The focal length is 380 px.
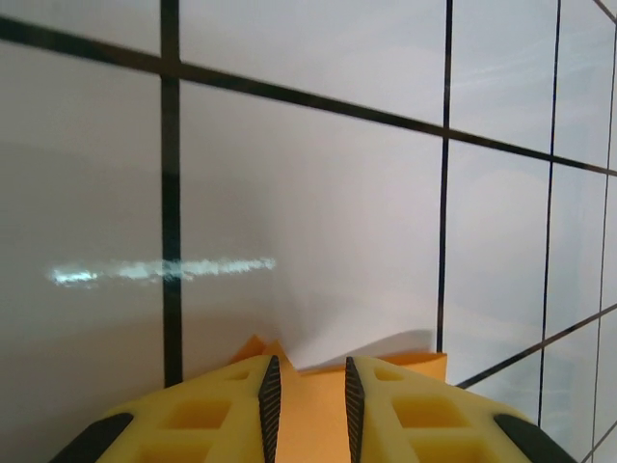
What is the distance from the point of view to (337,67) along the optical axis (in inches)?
4.11

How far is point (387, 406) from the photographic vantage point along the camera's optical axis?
0.218ft

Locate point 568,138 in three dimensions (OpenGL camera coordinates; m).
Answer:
(0.147, 0.054, -0.212)

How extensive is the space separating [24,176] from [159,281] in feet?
0.098

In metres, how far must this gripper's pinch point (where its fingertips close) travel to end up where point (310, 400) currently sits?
0.015

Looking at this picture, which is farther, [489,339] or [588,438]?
[588,438]

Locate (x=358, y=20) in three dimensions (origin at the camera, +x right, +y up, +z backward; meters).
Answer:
(0.015, 0.061, -0.108)

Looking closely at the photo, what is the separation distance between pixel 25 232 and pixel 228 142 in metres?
0.043

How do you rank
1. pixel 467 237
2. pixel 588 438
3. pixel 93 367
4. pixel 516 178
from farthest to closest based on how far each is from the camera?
pixel 588 438 > pixel 516 178 > pixel 467 237 > pixel 93 367

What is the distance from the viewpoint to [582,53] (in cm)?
21.9

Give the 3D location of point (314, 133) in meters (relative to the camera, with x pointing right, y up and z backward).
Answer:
(0.002, 0.026, -0.101)

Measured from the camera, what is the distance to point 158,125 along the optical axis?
7.6 centimetres

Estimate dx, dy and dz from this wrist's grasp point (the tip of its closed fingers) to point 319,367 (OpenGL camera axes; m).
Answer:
(0.002, -0.003, -0.013)

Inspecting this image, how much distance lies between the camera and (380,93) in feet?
0.379

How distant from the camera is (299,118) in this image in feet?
0.320

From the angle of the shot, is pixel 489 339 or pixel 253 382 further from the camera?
pixel 489 339

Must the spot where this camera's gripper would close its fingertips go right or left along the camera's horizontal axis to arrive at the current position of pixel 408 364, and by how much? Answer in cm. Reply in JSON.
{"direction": "right", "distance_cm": 3.2}

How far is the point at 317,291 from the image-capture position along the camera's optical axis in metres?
0.104

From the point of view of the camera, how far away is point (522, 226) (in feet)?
0.594

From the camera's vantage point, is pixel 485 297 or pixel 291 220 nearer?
pixel 291 220

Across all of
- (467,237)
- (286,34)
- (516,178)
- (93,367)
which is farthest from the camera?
(516,178)

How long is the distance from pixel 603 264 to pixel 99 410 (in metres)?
0.315

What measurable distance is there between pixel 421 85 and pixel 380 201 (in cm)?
4.4

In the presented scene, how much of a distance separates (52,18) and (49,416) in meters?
0.069

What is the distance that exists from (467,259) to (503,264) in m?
0.033

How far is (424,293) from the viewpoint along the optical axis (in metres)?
0.135

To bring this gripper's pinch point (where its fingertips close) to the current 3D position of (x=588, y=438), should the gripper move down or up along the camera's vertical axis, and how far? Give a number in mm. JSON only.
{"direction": "down", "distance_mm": 110}
